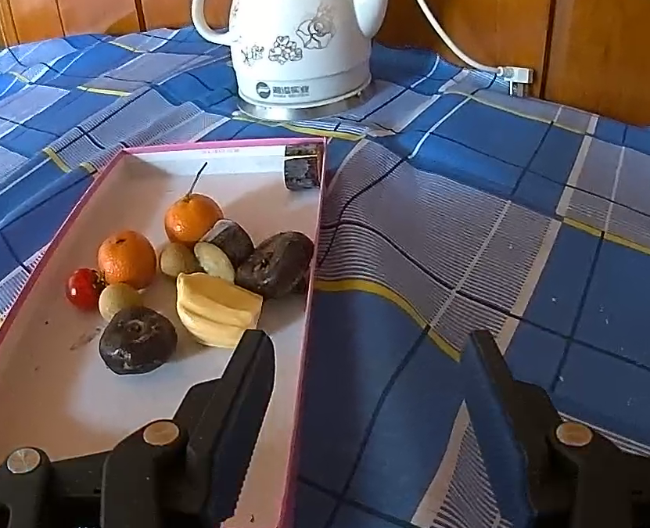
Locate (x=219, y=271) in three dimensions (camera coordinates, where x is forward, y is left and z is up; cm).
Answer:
(28.4, 6.3, -0.5)

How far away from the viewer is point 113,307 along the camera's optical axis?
10.38 inches

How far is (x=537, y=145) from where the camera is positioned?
402mm

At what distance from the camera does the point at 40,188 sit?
1.343 ft

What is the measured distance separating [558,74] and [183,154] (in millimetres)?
417

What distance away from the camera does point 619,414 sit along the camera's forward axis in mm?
212

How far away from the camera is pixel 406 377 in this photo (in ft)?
0.718

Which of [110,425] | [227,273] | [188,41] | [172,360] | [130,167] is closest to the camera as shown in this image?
[110,425]

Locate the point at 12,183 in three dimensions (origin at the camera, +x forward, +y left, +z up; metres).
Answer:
(0.405, 0.317, 0.071)

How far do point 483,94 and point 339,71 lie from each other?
0.539 feet

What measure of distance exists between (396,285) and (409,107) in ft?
0.877

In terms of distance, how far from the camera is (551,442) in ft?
0.240

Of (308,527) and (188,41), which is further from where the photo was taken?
(188,41)

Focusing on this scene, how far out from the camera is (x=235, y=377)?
0.321 ft

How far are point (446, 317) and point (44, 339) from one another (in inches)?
9.93

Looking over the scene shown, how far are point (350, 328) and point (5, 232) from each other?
295mm

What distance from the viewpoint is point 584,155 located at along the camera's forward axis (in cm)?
38.9

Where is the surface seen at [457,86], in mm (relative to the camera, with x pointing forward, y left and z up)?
(501, -148, 199)

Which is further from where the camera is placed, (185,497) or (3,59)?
(3,59)

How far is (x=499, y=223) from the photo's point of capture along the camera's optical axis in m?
0.329

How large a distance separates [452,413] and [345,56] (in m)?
0.351

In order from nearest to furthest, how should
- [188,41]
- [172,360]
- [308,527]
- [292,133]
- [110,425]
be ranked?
[308,527] < [110,425] < [172,360] < [292,133] < [188,41]

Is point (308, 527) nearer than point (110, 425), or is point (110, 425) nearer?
point (308, 527)
